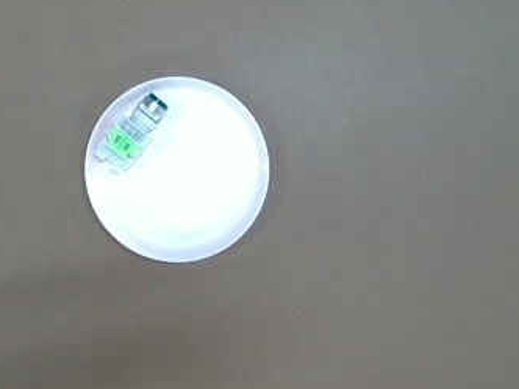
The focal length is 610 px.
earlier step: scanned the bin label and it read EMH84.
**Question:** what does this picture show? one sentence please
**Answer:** a round white plate on a plain brownish-grey surface, with a small green and white plastic part near the plate's upper left edge.

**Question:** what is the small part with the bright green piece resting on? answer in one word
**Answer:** plate

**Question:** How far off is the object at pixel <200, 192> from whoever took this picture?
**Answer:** about 62.0 cm

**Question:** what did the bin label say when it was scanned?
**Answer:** the bin label read EMH84.

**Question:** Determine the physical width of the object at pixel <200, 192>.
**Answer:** about 18.7 cm

